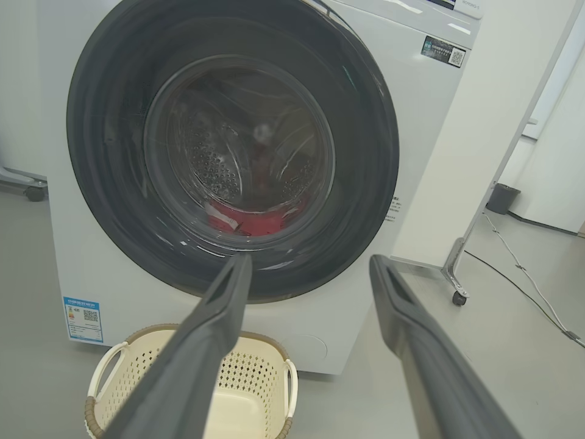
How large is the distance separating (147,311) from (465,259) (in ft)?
5.49

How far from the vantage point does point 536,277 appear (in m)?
1.63

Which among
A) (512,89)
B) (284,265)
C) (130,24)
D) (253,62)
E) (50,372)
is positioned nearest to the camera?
(130,24)

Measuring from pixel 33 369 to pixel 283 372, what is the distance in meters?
0.48

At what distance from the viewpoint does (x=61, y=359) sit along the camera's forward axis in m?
0.60

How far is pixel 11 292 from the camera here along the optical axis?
0.73m

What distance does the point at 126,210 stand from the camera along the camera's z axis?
48.0cm

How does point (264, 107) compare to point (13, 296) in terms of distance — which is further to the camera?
point (13, 296)

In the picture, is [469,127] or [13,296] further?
[469,127]

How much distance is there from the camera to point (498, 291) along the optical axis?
4.453 ft

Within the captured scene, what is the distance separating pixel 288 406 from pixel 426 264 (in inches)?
40.03

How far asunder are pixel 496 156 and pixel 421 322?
1254 millimetres

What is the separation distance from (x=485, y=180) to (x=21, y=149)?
1.70 meters

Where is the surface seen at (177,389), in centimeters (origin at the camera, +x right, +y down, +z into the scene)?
(-2.4, 3.5, 6.1)

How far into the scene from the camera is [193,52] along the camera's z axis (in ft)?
1.42

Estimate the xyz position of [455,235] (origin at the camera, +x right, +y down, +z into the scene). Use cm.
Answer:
(68.5, 6.9, 120.8)

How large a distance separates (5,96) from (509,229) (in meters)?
3.29

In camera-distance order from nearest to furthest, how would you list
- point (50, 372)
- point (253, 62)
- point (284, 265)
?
point (253, 62) → point (284, 265) → point (50, 372)

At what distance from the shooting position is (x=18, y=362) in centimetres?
57.4

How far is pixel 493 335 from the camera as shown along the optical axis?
1.01m

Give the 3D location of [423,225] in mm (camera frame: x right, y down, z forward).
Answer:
(537, 26, 1190)

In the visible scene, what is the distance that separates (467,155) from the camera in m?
1.06

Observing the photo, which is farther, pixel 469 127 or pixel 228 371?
pixel 469 127
